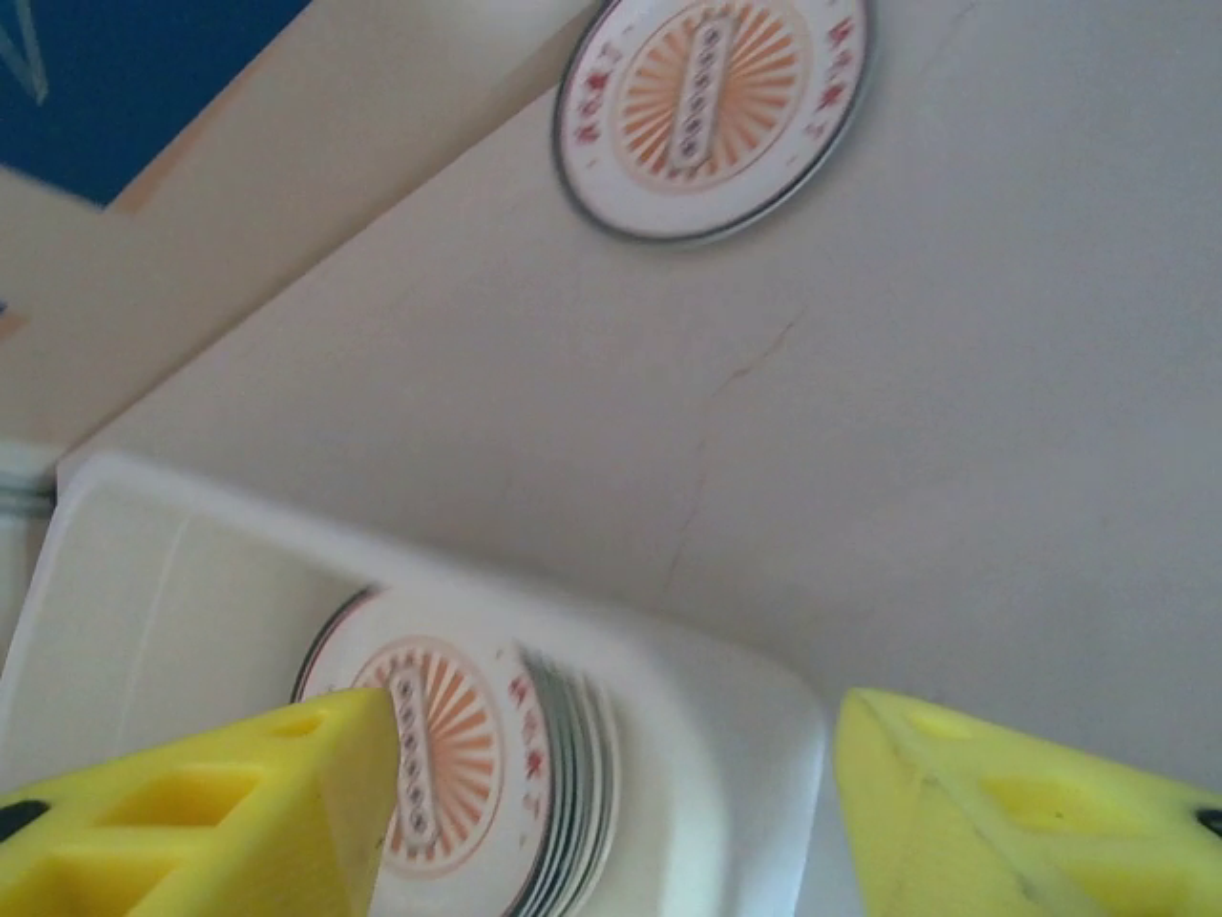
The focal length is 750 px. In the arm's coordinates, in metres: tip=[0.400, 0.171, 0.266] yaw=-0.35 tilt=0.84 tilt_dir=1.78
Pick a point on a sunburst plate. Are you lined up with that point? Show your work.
Sunburst plate: pixel (711, 111)
Spot straight below the gripper: (926, 658)
Gap right in the picture ≈ -0.082 m
Gap up in the picture ≈ 0.274 m
Picture right, in the arm's axes = (cos(yaw), sin(yaw)) = (cos(-0.35), sin(-0.35)) = (0.939, -0.343)
Picture up, in the arm's axes = (-sin(yaw), cos(yaw)) = (0.343, 0.939)
Move = gap right · picture right + gap up · picture up = -0.082 · (0.939, -0.343) + 0.274 · (0.343, 0.939) = (0.017, 0.285) m
Goal = tip + move = (0.400, 0.171) + (0.017, 0.285) = (0.417, 0.456) m
Distance to move = √(0.017² + 0.285²) = 0.286 m
Lined up (within 0.02 m)? 0.286 ≥ 0.02, so no
